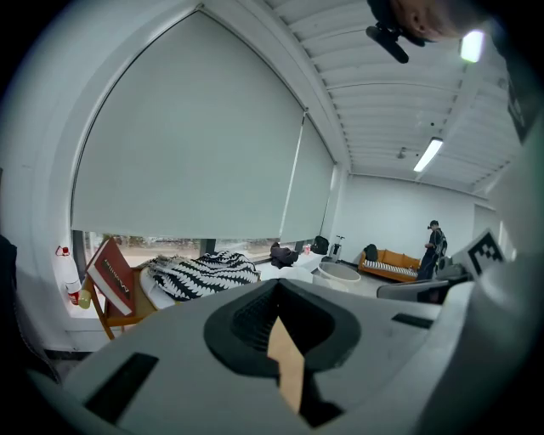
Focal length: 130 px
Query: In this picture, how far from the camera is the spot at (x=296, y=234) (m)?
Result: 1.90 m
Query: Tell me if the spot at (x=241, y=152) is beyond 0.45 m from the camera.
Result: Yep
Query: So how far is the spot at (x=358, y=136) from the spot at (x=339, y=209) (m)?
Result: 1.77 m
Query: How far from the camera would you say the spot at (x=357, y=165) is (m)?
Result: 3.22 m
Query: How far back from the lens is the spot at (x=339, y=209) (m)?
Result: 3.09 m
